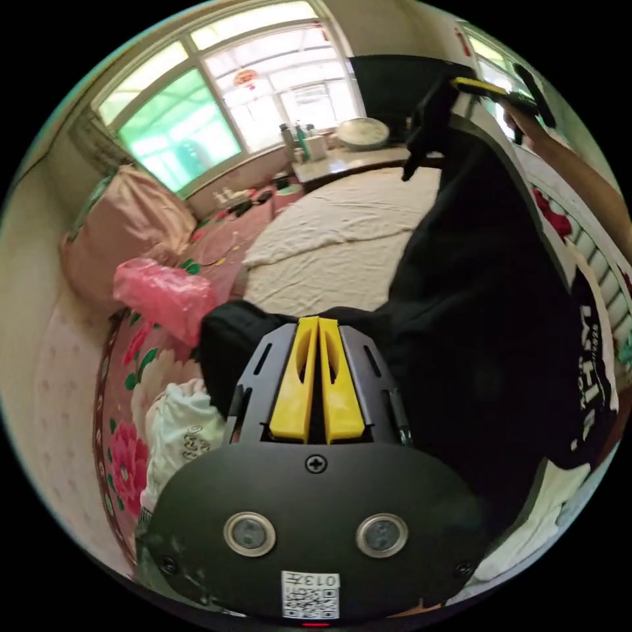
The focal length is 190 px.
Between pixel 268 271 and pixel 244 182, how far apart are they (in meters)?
1.166

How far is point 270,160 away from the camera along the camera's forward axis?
0.981 m

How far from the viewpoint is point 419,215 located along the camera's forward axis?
42.8cm

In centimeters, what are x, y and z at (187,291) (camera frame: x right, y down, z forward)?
(-40.0, -8.9, 47.7)

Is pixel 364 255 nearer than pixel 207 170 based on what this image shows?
Yes

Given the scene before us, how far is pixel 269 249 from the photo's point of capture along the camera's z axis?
1.669 feet

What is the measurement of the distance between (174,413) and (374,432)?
1.258 feet

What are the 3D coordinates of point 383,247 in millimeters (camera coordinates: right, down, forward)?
(150, -169, 398)

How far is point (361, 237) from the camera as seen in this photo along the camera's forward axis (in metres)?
0.432

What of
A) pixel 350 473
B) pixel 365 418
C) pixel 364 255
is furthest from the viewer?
pixel 364 255

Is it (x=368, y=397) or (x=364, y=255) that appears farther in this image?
(x=364, y=255)

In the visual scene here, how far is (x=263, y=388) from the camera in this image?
74 millimetres

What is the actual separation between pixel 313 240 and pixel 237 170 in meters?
1.167

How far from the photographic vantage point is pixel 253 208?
925 mm

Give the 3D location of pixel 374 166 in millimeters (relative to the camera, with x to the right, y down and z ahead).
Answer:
(257, -717, 665)

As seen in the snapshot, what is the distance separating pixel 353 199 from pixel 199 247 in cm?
91.1

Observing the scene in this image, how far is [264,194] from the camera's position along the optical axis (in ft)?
3.122

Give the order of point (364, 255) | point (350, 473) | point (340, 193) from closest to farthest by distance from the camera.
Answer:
point (350, 473), point (364, 255), point (340, 193)

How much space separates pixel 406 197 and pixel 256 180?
114.4 centimetres

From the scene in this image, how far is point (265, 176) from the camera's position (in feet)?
3.506

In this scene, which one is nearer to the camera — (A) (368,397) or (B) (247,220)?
(A) (368,397)

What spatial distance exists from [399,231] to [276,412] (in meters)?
0.486

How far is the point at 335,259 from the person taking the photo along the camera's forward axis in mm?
417
